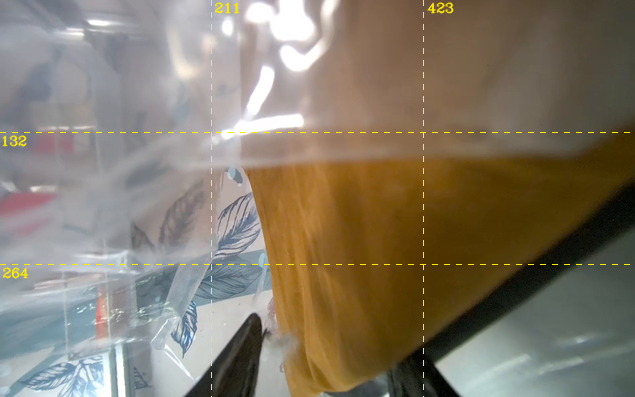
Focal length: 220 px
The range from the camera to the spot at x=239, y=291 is 19.0 inches.
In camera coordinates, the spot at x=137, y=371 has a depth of 16.5 inches.
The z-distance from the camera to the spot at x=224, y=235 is 19.2 inches.
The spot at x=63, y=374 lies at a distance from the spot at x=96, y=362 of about 1.9 inches.
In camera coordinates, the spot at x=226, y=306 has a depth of 18.7 inches.
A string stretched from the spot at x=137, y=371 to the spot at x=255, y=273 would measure 10.3 inches.
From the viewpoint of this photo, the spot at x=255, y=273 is 19.5 inches away.
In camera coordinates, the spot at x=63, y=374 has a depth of 15.6 inches.
